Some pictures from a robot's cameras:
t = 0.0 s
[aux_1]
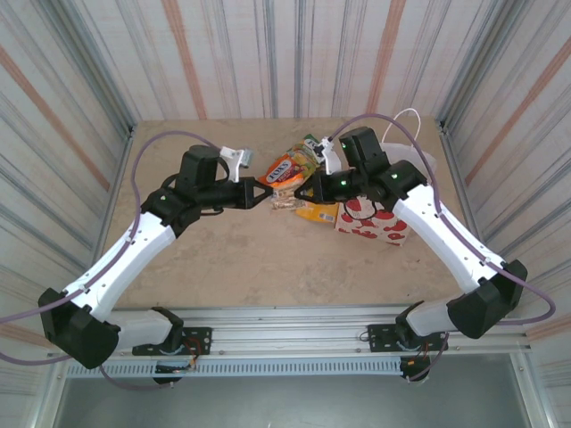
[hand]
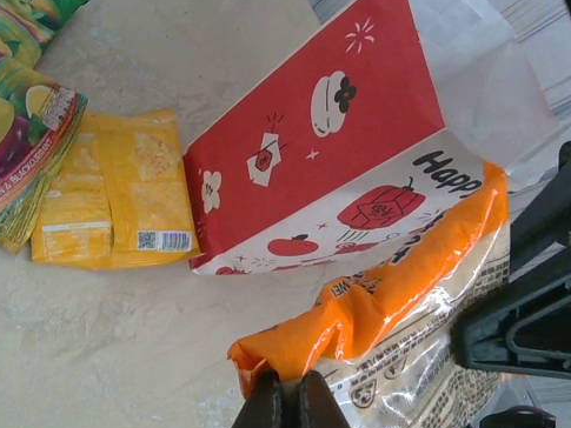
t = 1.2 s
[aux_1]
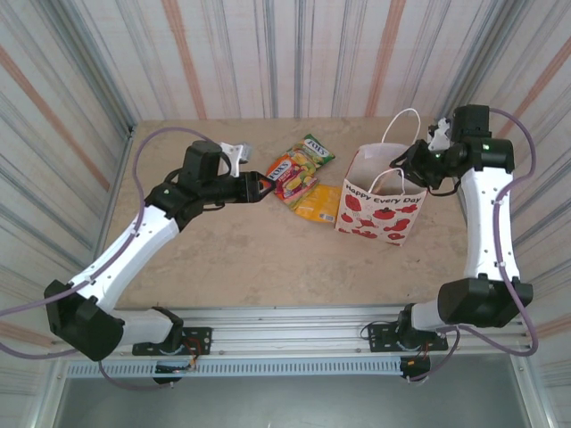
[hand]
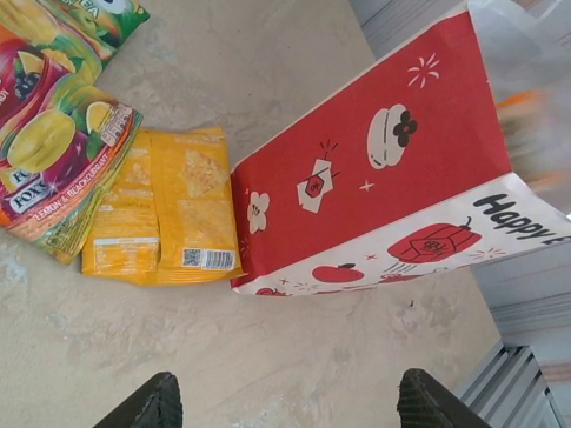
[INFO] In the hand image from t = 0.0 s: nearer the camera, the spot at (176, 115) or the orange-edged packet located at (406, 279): The orange-edged packet located at (406, 279).
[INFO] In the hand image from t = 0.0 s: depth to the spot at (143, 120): 413 mm.
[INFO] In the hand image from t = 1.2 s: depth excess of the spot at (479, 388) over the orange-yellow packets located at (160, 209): 231 mm.
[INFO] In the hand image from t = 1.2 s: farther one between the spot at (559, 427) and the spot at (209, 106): The spot at (559, 427).
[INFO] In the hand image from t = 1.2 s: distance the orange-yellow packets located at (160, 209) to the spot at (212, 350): 125 mm.
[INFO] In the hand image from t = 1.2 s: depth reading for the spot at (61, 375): 303 mm.
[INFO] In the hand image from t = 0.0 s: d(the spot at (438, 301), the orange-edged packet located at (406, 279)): 15 mm.
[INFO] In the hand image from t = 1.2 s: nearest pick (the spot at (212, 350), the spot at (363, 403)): The spot at (212, 350).
